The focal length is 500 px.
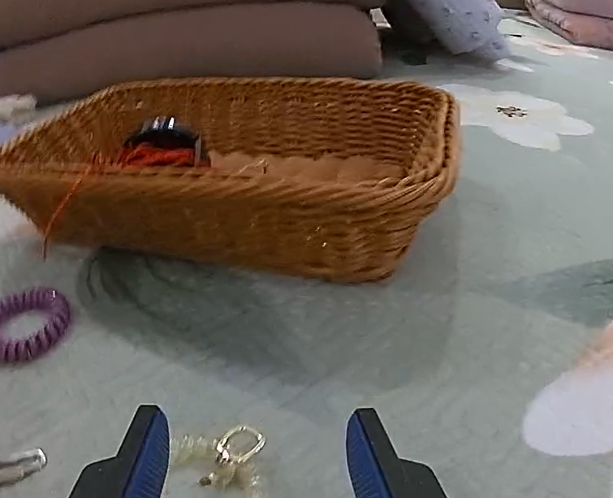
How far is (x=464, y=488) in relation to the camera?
15.1cm

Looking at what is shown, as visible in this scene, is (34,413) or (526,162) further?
(526,162)

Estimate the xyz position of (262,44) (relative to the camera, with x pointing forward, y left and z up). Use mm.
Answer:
(600, 51, 263)

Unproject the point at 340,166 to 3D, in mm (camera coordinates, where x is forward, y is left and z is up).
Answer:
(342, -24, 57)

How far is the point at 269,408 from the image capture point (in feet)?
0.61

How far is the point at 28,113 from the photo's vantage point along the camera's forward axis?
1.906 feet

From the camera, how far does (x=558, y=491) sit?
5.69 inches

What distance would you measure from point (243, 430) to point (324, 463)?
3.4 cm

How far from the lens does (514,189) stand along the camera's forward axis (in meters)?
0.34

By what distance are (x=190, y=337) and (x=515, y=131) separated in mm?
368

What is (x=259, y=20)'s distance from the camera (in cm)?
59.4

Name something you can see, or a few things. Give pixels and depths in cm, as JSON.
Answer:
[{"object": "bed", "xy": [502, 335], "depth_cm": 21.3}]

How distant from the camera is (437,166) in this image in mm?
209

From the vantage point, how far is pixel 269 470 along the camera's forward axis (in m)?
0.16

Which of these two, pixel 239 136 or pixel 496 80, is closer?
pixel 239 136

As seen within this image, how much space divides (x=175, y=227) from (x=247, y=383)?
0.09 m

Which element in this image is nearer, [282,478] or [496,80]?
[282,478]

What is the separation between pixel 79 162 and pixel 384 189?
26.3cm
